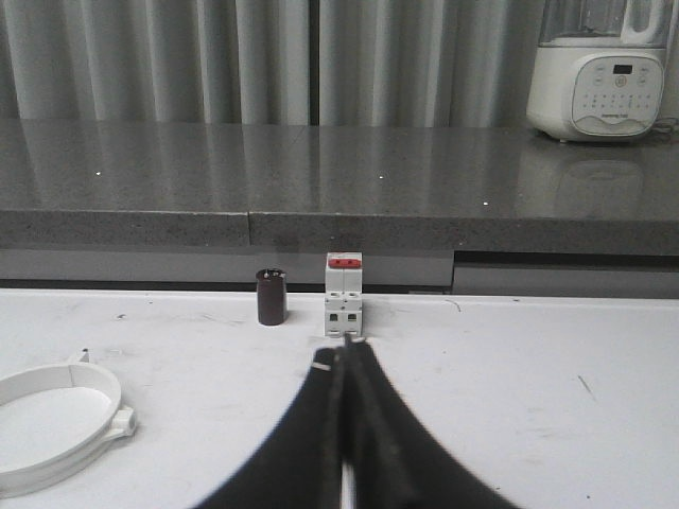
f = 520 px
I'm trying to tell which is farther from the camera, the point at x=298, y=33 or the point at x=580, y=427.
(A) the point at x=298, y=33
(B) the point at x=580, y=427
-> (A)
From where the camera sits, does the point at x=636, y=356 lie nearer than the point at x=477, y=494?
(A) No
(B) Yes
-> (A)
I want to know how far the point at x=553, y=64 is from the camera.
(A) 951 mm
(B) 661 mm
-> (A)
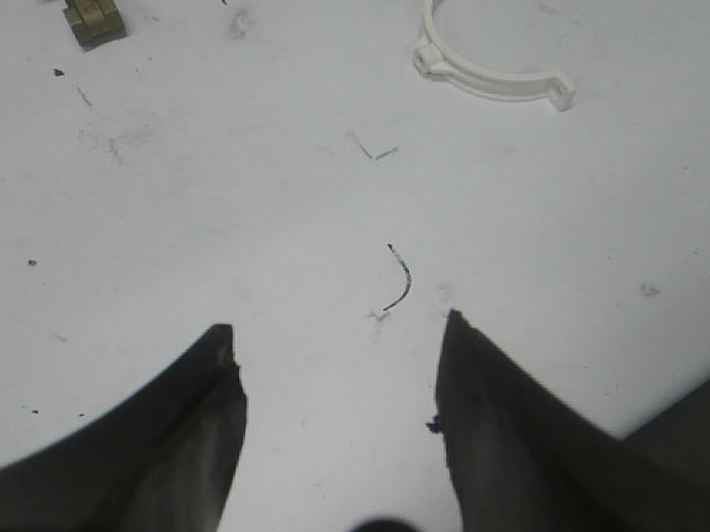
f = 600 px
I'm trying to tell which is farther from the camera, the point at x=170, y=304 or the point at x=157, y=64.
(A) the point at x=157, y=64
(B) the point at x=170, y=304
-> (A)
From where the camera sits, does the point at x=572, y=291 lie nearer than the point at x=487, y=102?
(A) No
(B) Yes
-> (B)
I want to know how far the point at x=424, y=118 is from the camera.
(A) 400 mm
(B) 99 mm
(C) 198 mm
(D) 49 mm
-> (A)
